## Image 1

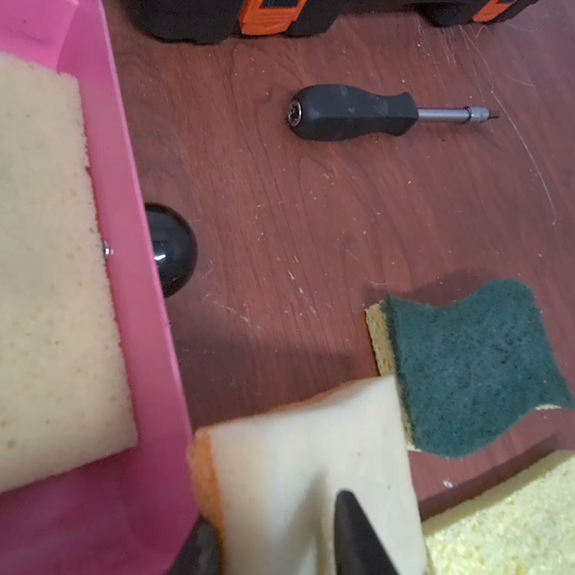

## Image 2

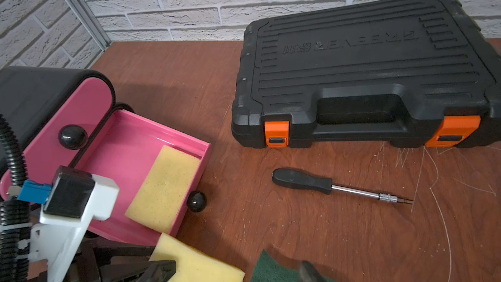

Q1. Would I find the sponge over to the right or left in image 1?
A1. right

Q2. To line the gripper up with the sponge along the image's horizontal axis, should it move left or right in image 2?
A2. left

